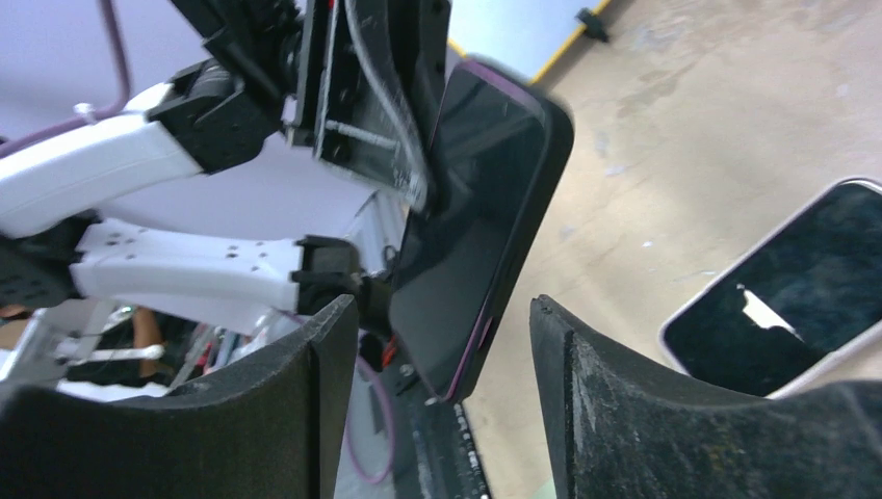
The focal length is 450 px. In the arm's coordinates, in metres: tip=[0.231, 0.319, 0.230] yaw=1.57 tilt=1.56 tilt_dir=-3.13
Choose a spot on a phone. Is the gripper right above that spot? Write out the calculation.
Phone: at (500, 146)
Spot straight below the gripper: (724, 430)
Error right in the picture ≈ 0.031 m (as if seen from straight overhead; perspective puts the point's pixel left of the landing spot)
Error up in the picture ≈ 0.051 m
Picture right, in the arm's axes = (cos(yaw), sin(yaw)) = (cos(1.57), sin(1.57)) = (0.001, 1.000)
Picture up, in the arm's axes = (-sin(yaw), cos(yaw)) = (-1.000, 0.001)
Move = error right * picture right + error up * picture up = 0.031 * (0.001, 1.000) + 0.051 * (-1.000, 0.001) = (-0.051, 0.031) m
Target = tip + move = (0.231, 0.319) + (-0.051, 0.031) = (0.180, 0.350) m
Distance to move = sqrt((-0.051)^2 + 0.031^2) = 0.060 m
Lined up (within 0.02 m)? 0.060 >= 0.02, so no
